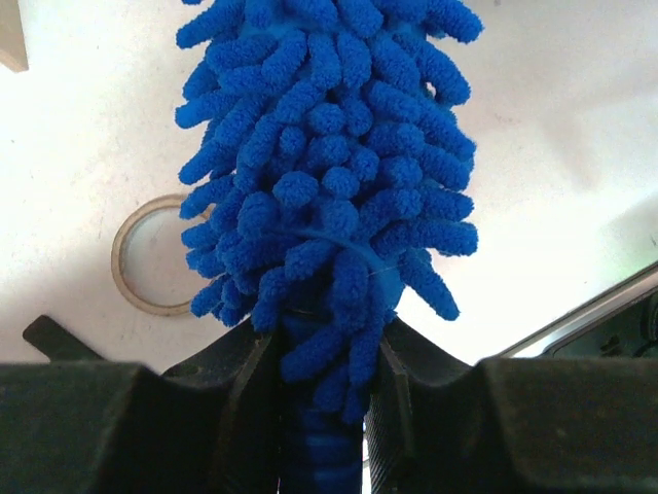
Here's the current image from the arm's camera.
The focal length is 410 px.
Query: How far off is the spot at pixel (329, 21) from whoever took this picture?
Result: 0.100 m
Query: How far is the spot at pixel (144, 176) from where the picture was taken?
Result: 0.329 m
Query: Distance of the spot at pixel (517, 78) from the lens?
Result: 0.337 m
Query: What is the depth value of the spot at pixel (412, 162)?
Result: 0.099 m
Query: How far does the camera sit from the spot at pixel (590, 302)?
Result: 0.309 m
